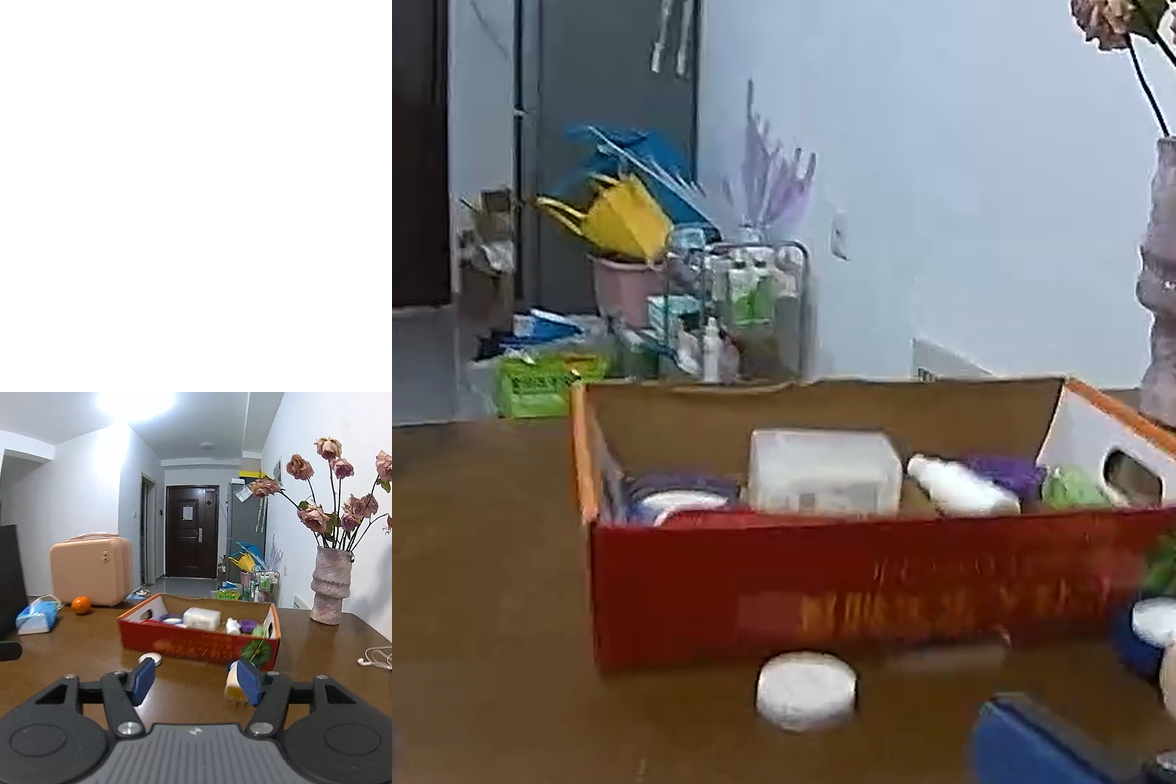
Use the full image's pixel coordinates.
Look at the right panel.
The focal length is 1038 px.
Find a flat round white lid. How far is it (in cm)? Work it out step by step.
Location: (803, 688)
Edges: (755, 692), (858, 692)
Size in the image = 858 - 755 = 103 px
True size ~ 4.3 cm
Distance = focal length * true size / size in the image = 1038 * 4.3 / 103 = 43.3 cm
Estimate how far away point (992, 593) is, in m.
0.45
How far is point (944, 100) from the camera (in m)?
1.67
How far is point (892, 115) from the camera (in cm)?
185.9
